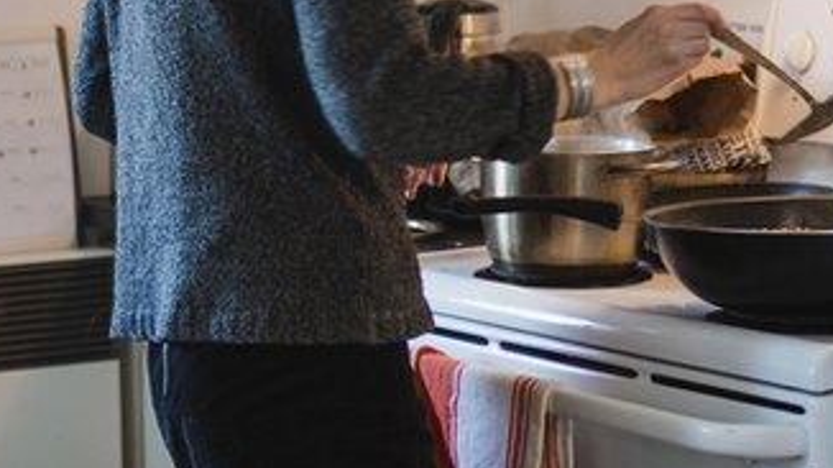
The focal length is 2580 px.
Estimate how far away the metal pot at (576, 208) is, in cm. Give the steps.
Endpoints: (469, 198), (647, 198)
Physical size ≈ 21.2 cm
Apparent size = 647 - 469 = 178 px
Distance from the camera = focal length · physical size / apparent size = 2580 · 21.2 / 178 = 307.3 cm
